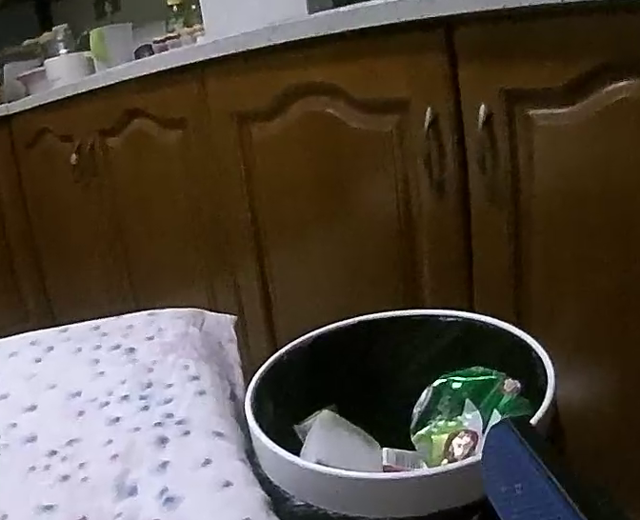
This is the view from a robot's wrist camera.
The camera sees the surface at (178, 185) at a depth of 107.1 cm.
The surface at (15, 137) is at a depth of 149.4 cm.
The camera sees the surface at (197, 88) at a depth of 95.4 cm.
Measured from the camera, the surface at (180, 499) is 30.7 cm away.
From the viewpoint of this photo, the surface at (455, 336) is 44.5 cm away.
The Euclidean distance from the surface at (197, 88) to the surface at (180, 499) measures 78.7 cm.
